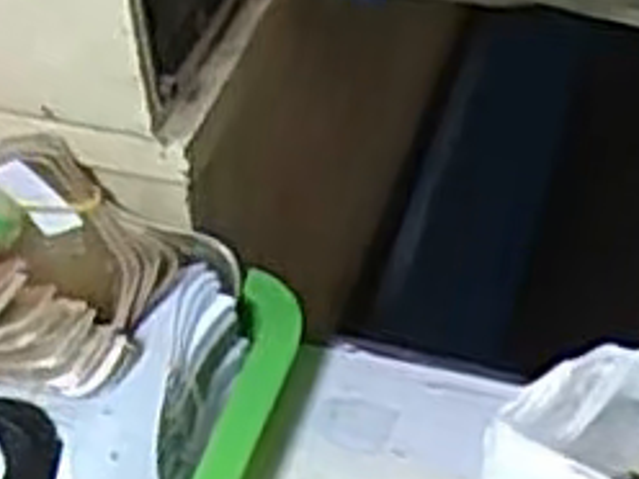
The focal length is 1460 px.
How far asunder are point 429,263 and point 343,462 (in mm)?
1233

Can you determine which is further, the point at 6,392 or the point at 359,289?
the point at 359,289

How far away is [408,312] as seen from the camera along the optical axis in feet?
6.229

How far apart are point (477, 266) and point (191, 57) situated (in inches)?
49.11

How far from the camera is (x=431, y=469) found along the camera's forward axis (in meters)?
0.625

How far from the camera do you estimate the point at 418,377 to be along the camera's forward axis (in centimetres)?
65.8

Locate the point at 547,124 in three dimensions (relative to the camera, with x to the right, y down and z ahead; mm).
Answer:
(271, -136, 1729)

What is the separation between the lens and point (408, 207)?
1800 millimetres

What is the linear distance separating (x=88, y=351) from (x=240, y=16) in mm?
183

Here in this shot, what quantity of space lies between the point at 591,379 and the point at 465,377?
117 mm

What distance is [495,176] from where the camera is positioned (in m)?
1.782

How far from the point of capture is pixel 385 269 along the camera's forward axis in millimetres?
1855

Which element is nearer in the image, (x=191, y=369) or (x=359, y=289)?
(x=191, y=369)

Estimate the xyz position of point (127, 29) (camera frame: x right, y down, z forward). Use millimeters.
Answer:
(-75, -83, 576)

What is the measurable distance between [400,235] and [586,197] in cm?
23.4

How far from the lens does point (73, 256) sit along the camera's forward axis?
25.68 inches

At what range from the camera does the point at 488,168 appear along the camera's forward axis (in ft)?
5.824

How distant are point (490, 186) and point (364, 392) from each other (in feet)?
3.799

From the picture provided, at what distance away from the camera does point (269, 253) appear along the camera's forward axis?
181.7 centimetres

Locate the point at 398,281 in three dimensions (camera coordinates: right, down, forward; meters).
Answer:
(0.101, 0.054, 1.877)
